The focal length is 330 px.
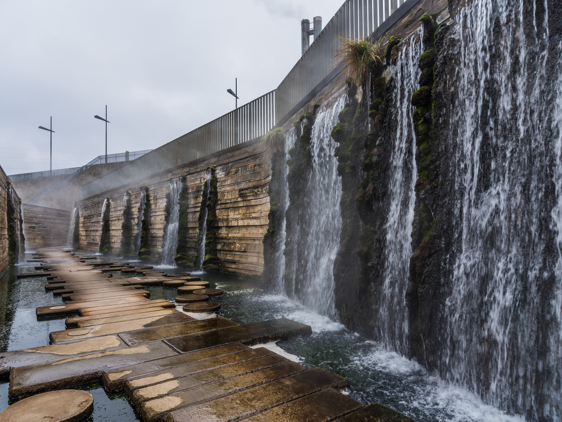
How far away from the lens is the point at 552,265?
266 cm

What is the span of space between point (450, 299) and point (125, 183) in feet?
74.9

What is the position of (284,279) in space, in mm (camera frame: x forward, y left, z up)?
(8007, -92, -1696)

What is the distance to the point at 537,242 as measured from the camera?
281 centimetres

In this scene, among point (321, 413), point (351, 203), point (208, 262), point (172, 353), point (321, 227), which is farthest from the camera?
point (208, 262)

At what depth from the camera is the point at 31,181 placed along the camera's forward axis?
3938 centimetres

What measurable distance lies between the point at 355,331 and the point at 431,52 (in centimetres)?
395

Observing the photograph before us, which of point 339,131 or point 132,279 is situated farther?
point 132,279

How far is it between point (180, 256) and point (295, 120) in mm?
8042

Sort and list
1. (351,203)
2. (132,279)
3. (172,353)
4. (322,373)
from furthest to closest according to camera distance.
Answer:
1. (132,279)
2. (351,203)
3. (172,353)
4. (322,373)

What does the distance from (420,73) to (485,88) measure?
1.06 meters

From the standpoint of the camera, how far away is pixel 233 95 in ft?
54.8

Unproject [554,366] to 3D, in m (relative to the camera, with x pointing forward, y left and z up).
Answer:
(2.52, -2.13, -1.21)

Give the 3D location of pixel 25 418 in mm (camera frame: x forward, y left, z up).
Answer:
(2033, 1583, -1288)

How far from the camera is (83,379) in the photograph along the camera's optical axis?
8.95 feet

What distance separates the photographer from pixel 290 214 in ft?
26.6

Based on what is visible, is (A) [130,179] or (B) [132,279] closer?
(B) [132,279]

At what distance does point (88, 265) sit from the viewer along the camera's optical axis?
40.3 feet

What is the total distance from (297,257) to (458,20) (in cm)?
531

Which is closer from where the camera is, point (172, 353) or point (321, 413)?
point (321, 413)

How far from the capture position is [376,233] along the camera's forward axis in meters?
4.75

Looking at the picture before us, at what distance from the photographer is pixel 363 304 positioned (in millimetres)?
4826

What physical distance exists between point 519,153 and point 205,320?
164 inches
